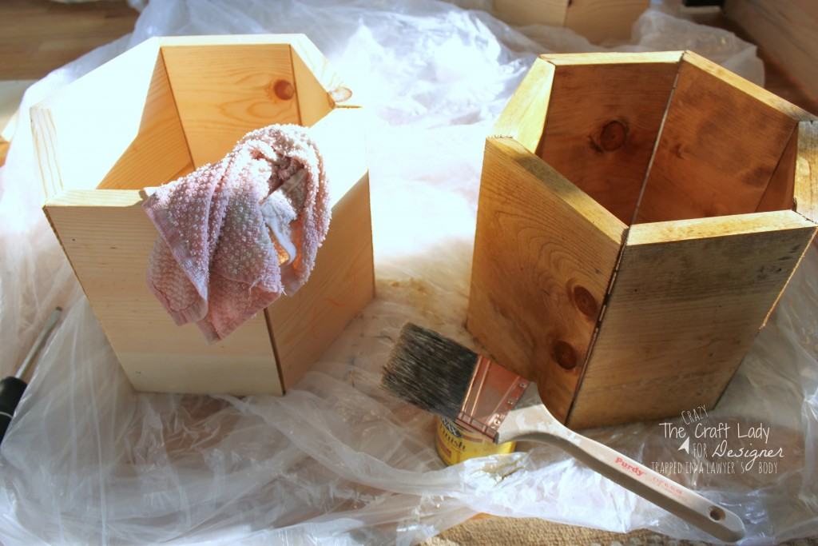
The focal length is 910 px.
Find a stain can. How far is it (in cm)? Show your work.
Position in the image: (465, 444)
Edges: (435, 438), (513, 450)
Apparent span = sqrt((513 - 435)^2 + (450 - 438)^2) = 79 px
Actual span ≈ 5.8 cm
Depth = focal length * actual span / apparent span = 910 * 5.8 / 79 = 66.8 cm
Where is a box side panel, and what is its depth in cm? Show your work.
Position in the image: (538, 269)
Edges: (521, 145), (560, 418)
Apparent span = sqrt((560 - 521)^2 + (418 - 145)^2) = 276 px
Actual span ≈ 20.1 cm
Depth = focal length * actual span / apparent span = 910 * 20.1 / 276 = 66.3 cm
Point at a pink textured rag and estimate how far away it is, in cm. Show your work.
Position in the image: (240, 230)
Edges: (171, 315), (311, 140)
Apparent span = sqrt((311 - 171)^2 + (315 - 140)^2) = 224 px
Actual span ≈ 14.9 cm
Depth = focal length * actual span / apparent span = 910 * 14.9 / 224 = 60.5 cm
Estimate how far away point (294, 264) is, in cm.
64.3
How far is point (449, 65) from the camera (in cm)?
98.7
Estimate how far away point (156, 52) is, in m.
0.795
